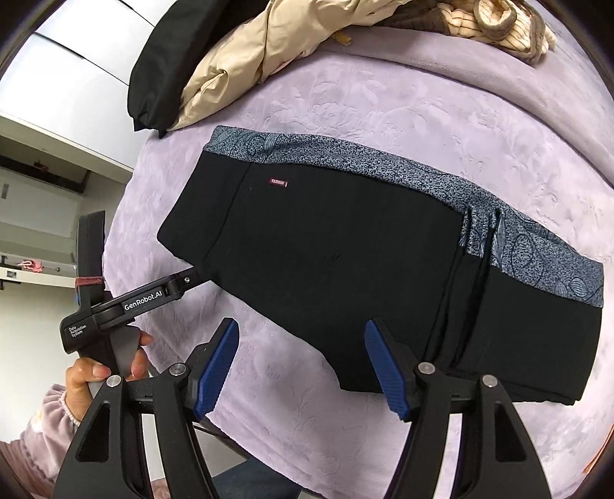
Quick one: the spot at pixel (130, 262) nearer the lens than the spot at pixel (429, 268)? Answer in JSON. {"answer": false}
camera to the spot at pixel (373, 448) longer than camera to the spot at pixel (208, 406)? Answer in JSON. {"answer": true}
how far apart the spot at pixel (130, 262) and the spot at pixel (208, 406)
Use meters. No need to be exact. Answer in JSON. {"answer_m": 0.39}
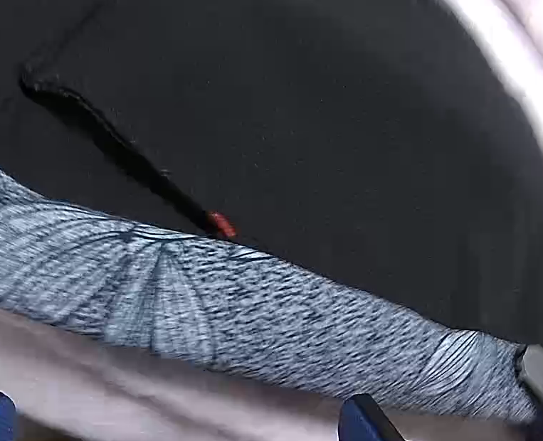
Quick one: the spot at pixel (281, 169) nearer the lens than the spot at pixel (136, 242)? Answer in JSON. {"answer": false}
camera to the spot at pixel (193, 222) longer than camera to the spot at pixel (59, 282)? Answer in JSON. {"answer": true}
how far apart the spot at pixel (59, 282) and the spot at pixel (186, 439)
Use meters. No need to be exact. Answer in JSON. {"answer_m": 0.09}
